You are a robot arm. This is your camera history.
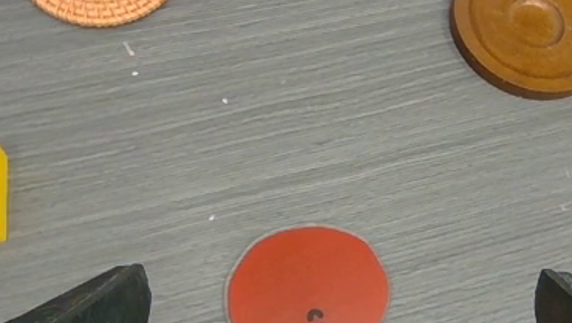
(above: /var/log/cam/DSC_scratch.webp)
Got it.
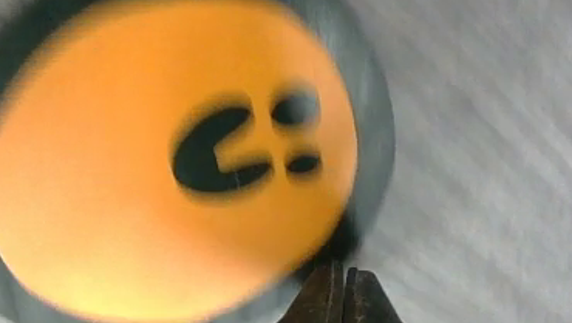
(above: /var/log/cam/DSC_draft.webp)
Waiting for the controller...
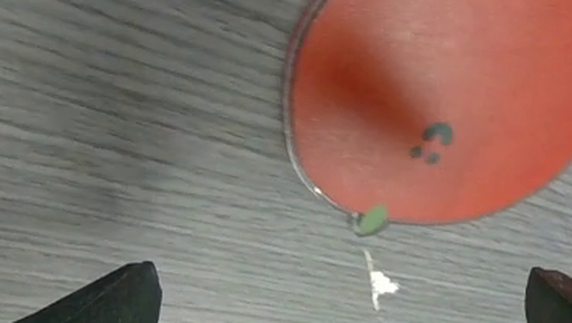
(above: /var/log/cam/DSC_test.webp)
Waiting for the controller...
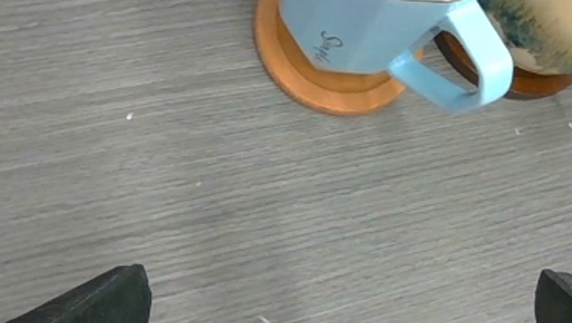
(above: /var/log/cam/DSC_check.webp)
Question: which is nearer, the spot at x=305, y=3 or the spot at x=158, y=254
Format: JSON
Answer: {"result": "spot at x=305, y=3"}

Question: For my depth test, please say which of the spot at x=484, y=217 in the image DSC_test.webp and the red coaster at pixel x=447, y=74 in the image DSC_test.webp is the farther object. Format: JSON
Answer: {"result": "spot at x=484, y=217 in the image DSC_test.webp"}

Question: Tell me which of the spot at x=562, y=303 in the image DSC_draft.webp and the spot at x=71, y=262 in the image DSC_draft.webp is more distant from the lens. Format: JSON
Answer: {"result": "spot at x=562, y=303 in the image DSC_draft.webp"}

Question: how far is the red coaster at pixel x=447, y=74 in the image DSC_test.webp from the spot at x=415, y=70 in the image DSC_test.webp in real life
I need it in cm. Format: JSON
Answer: {"result_cm": 0.9}

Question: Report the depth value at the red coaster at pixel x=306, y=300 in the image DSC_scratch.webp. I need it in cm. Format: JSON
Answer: {"result_cm": 35.4}

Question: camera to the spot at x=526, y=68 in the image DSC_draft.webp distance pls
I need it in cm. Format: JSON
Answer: {"result_cm": 13.3}

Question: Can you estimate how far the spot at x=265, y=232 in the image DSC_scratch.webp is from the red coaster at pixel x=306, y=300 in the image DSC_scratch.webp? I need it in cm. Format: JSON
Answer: {"result_cm": 4.5}

